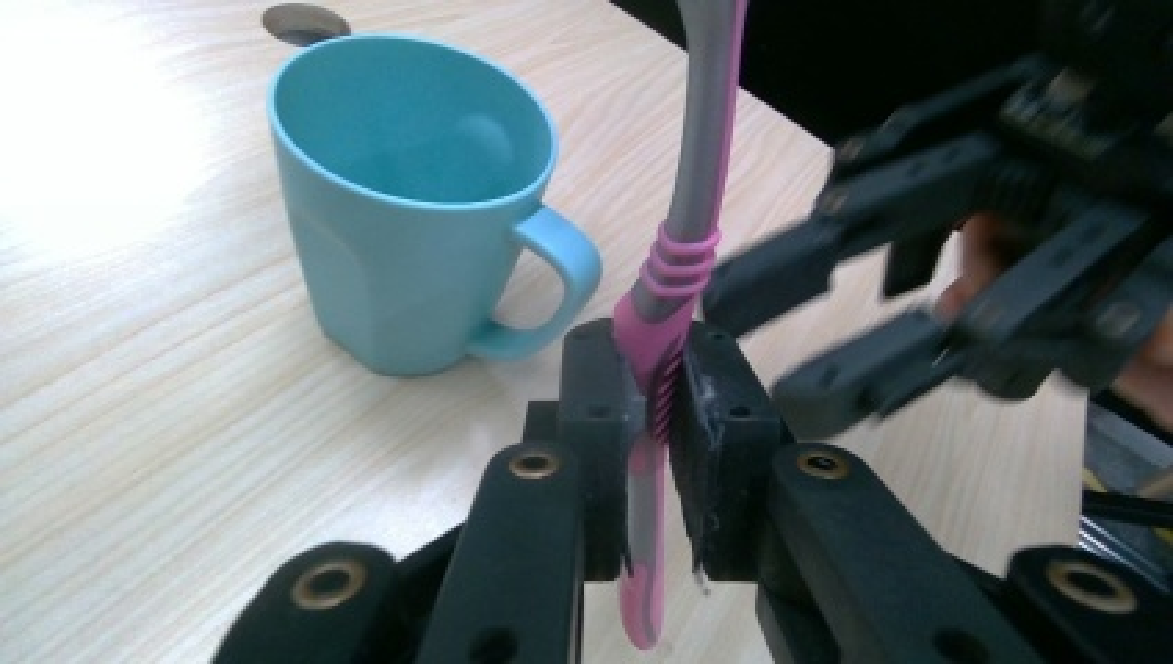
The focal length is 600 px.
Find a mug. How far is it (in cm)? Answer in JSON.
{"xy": [416, 136], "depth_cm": 23.4}
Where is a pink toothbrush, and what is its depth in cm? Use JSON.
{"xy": [690, 247], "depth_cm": 7.6}
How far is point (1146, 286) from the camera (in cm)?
12.4
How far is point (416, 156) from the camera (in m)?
0.239
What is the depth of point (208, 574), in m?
0.185
